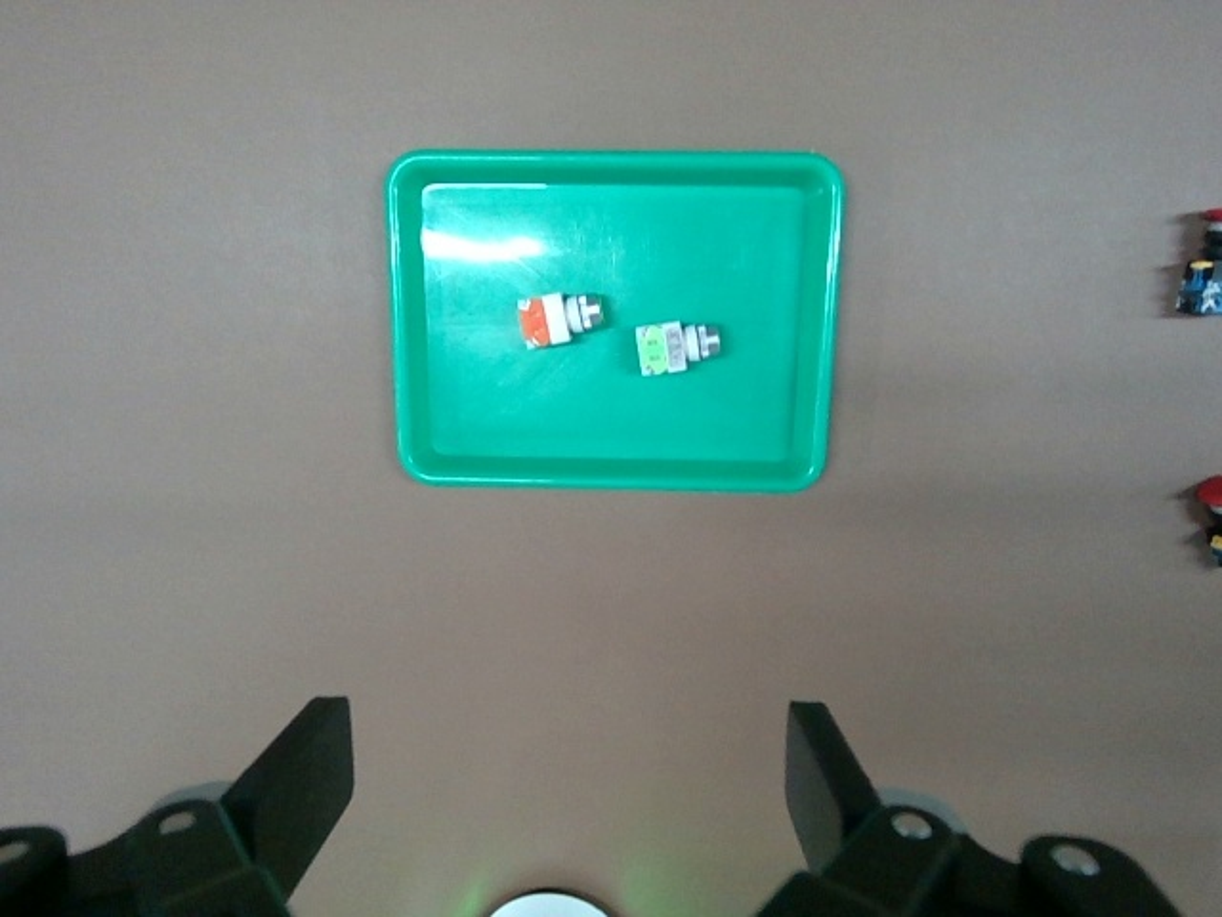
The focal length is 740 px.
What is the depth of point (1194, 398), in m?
0.58
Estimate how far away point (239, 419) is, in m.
0.61
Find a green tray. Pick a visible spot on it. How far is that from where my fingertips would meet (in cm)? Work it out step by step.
Where the fingertips would meet: pixel (570, 746), depth ≈ 16.4 cm
Green tray: pixel (722, 239), depth ≈ 56.6 cm
Ahead = object depth - fingertip depth = 56.6 - 16.4 = 40.2 cm
Right of the fingertips ≈ 9.1 cm
Down from the fingertips ≈ -23.6 cm
Straight-line distance = sqrt(ahead^2 + right^2 + down^2) = sqrt(40.2^2 + 9.1^2 + (-23.6)^2) = 47.5 cm
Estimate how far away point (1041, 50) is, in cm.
53.2
